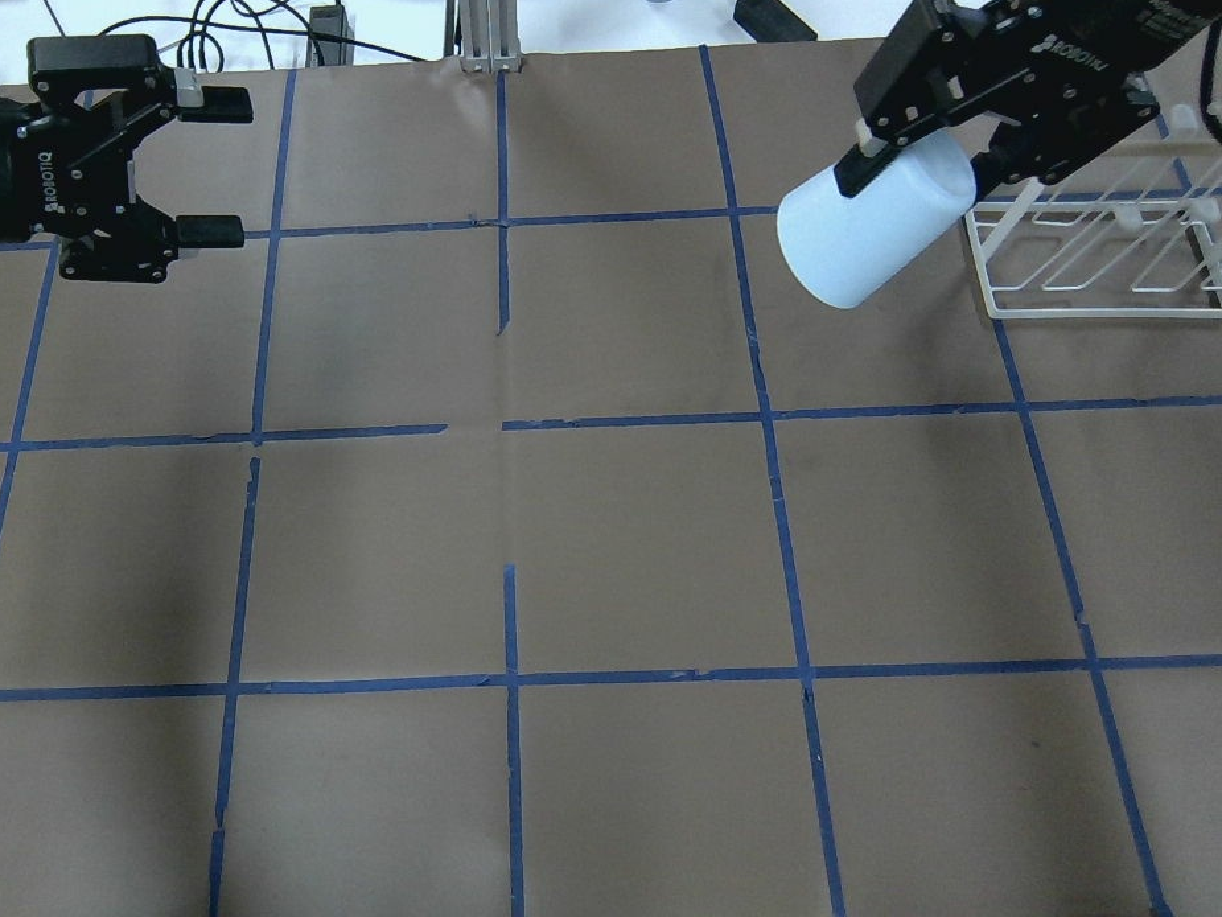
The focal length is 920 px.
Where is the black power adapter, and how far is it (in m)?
(760, 12), 1.156 m
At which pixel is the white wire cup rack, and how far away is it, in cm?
(1073, 260), 90.9 cm
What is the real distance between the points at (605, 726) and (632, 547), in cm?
15.7
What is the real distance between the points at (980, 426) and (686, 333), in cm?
28.4
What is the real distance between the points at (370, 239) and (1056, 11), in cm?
70.3
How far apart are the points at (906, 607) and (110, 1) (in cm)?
125.1
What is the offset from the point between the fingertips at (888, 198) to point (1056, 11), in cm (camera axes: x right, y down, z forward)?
1.6, -4.6, -12.2
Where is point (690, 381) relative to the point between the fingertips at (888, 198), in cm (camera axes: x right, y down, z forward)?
-2.3, 7.5, 38.8
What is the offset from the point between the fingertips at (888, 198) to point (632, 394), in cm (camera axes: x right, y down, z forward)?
-8.0, 8.8, 38.3
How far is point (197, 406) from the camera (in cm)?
91.3
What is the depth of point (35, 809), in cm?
76.7
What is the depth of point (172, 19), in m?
1.236
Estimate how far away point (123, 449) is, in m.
0.898
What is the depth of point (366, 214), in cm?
99.5
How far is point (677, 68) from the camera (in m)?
1.055
